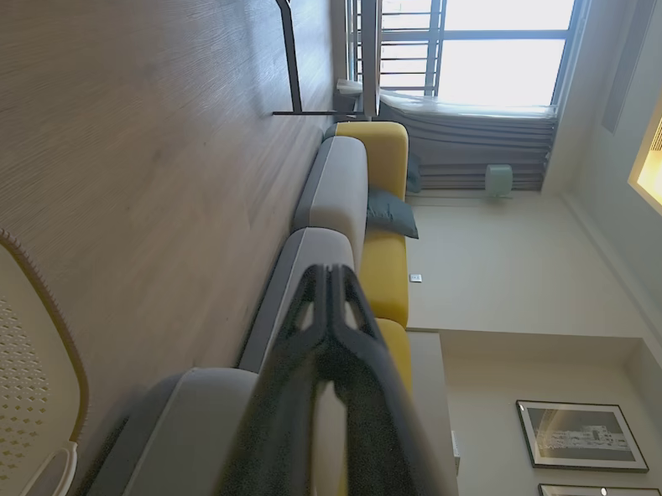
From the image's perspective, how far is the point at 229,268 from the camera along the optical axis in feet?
4.405

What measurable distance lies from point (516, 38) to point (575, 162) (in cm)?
122.3

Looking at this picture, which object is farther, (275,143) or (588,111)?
(588,111)

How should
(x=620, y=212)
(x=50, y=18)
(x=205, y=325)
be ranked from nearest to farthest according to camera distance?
1. (x=50, y=18)
2. (x=205, y=325)
3. (x=620, y=212)

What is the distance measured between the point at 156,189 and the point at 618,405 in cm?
284.0

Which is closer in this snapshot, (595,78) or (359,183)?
(359,183)

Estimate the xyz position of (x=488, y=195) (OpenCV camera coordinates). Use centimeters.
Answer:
(144.9, -48.6, 372.5)

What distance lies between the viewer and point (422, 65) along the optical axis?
355.3 centimetres

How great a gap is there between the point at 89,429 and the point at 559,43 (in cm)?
399.1

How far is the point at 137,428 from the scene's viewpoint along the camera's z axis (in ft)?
2.412

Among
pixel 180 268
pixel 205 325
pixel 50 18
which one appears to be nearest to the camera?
pixel 50 18

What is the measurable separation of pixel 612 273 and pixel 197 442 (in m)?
3.198

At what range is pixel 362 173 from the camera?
2.579 meters

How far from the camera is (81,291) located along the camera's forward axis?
2.289 feet

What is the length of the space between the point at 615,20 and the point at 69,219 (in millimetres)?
3772

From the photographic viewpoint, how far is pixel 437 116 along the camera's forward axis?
358.1 centimetres

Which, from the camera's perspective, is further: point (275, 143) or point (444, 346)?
point (444, 346)

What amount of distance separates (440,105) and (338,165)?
1.644m

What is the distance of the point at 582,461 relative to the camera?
2203mm

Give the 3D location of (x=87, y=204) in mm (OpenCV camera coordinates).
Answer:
(-416, -76, 702)

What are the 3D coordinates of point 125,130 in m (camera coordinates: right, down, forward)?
(-0.400, -0.230, 0.790)

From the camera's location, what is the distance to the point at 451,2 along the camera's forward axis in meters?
3.192

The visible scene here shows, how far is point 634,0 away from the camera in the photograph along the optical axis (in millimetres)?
2763
